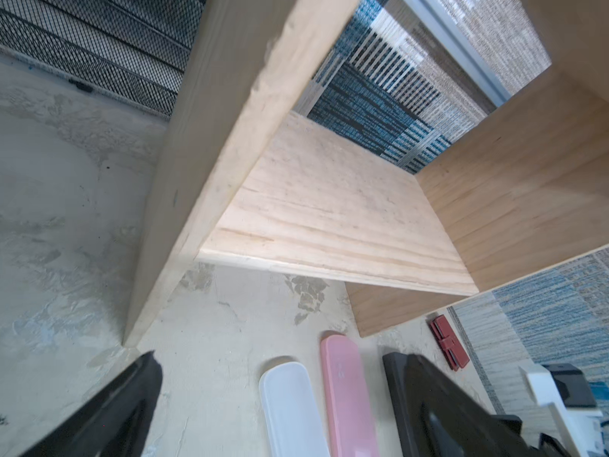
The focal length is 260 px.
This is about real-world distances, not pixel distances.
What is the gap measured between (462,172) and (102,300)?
49.9cm

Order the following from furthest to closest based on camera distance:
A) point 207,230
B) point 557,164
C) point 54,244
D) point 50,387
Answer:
point 557,164, point 54,244, point 50,387, point 207,230

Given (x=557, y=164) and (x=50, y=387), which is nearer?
(x=50, y=387)

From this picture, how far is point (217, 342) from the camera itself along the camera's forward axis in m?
0.325

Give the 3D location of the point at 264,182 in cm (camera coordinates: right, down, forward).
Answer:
(-3.4, -3.5, 20.3)

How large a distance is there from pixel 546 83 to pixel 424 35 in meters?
0.233

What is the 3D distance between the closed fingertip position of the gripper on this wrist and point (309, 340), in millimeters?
339

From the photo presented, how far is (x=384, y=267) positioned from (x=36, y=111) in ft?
1.652

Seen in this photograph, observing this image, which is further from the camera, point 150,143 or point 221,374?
point 150,143

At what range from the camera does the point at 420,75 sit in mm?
543

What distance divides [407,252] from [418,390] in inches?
8.26

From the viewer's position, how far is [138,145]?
15.95 inches

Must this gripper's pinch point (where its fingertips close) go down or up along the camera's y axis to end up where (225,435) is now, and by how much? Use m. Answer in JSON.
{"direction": "down", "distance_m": 0.167}

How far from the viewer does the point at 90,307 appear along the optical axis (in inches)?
10.29

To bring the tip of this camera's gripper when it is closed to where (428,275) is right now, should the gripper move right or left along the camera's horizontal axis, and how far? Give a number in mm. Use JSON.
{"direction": "right", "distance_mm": 141}

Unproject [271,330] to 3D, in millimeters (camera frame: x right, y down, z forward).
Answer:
(-51, 142, 382)

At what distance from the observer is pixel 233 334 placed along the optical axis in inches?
13.47

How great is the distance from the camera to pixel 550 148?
1.064 feet

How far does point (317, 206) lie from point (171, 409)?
251mm

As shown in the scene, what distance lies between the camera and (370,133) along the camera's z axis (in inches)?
25.10

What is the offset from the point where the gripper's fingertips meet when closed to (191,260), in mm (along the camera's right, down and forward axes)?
(-59, -31, 48)

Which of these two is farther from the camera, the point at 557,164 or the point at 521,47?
the point at 521,47

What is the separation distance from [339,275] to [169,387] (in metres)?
0.224

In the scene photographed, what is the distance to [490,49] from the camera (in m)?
0.532

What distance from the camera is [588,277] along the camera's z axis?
2.051ft

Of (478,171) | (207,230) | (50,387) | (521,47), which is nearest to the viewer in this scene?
(207,230)

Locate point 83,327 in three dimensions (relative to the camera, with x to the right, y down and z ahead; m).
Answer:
(-0.231, 0.096, 0.250)
